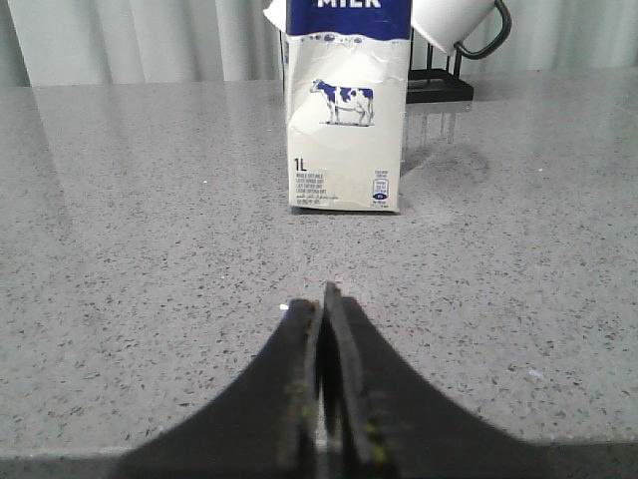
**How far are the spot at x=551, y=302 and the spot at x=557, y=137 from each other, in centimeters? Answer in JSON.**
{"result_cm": 27.3}

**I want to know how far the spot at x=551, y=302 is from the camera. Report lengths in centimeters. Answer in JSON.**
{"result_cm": 23.7}

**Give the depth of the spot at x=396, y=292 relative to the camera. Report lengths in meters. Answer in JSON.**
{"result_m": 0.248}

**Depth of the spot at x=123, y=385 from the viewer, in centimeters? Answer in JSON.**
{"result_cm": 19.9}

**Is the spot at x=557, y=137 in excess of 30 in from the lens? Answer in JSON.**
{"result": false}

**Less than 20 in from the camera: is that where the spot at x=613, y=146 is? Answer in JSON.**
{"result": true}

